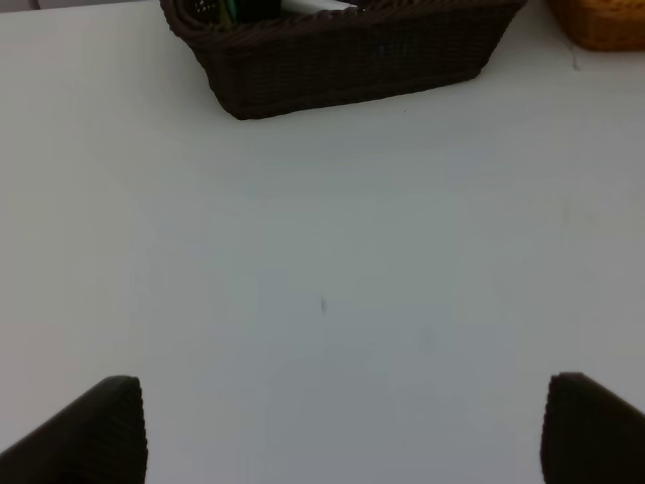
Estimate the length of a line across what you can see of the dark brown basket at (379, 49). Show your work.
Physical size ≈ 24.7 cm
Edge pixels: (198, 59), (488, 59)
Size in the image = 488 - 198 = 290 px
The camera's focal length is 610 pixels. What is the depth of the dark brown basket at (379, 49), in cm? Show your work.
Distance = focal length × physical size / size in the image = 610 × 24.7 / 290 = 52.0 cm
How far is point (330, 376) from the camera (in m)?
0.390
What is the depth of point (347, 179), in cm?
49.2
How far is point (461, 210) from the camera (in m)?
0.473
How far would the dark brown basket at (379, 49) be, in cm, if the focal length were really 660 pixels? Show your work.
Distance = focal length × physical size / size in the image = 660 × 24.7 / 290 = 56.2 cm
